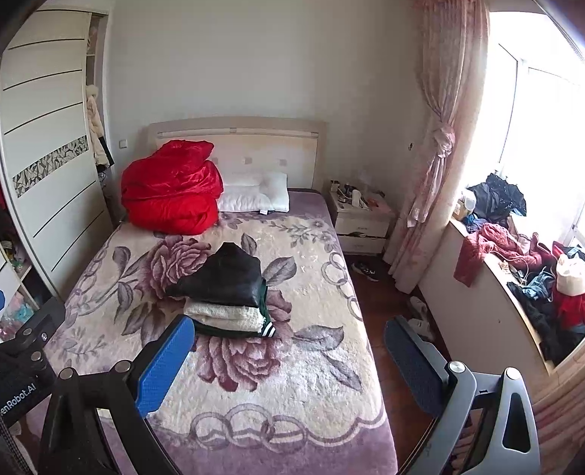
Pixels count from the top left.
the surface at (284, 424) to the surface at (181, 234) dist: 36.1 inches
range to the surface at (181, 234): 40.5 inches
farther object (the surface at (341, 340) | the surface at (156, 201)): the surface at (156, 201)
